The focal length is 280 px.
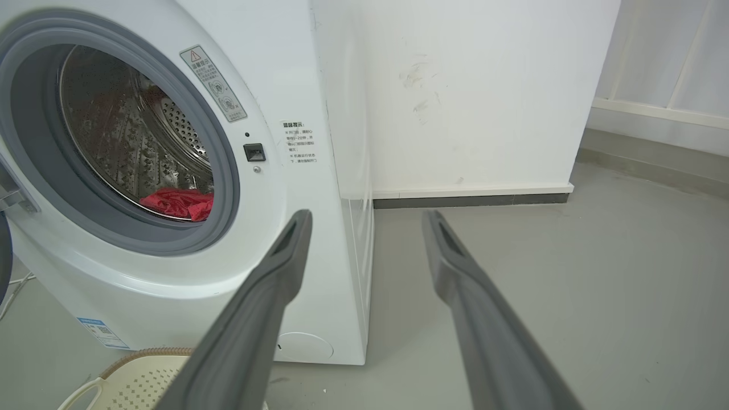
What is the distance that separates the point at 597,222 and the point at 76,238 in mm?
1340

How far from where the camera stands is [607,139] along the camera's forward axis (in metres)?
1.266

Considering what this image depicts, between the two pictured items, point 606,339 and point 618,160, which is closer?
point 606,339

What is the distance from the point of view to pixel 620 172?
113.9 centimetres

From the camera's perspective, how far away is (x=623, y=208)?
943 millimetres

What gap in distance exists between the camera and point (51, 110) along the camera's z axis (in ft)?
1.348

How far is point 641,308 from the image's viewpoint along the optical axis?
0.630 metres

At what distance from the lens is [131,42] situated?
0.286 m

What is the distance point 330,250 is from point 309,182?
4.41 inches

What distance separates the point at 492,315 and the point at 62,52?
1.978 feet

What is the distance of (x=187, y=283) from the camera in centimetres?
49.1

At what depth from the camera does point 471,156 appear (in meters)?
0.945

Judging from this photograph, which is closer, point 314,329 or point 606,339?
point 314,329

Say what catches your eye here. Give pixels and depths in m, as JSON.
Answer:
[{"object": "clothes", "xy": [180, 203], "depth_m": 0.552}]

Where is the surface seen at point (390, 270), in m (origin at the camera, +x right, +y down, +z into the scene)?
(0.082, 0.206, 0.818)

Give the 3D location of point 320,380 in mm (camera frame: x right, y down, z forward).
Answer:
(-87, 377, 577)

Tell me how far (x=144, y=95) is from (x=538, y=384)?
944mm
